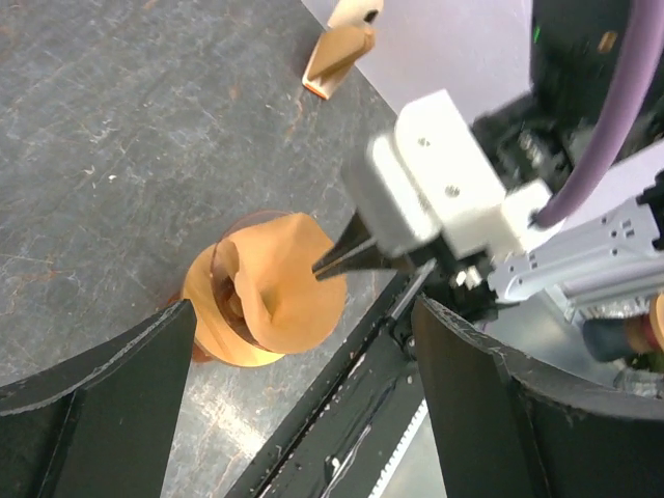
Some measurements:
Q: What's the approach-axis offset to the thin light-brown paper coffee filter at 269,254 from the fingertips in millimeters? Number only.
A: 147
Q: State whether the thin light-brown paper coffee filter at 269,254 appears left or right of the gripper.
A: left
